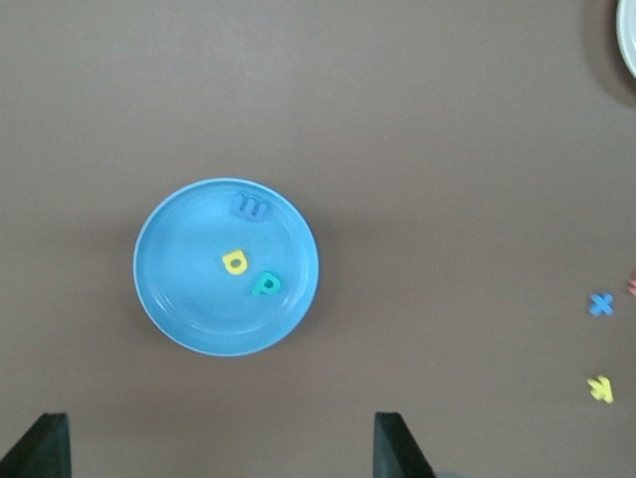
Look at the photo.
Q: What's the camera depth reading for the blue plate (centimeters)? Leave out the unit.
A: 57.3
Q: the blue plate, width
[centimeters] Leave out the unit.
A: 19.8
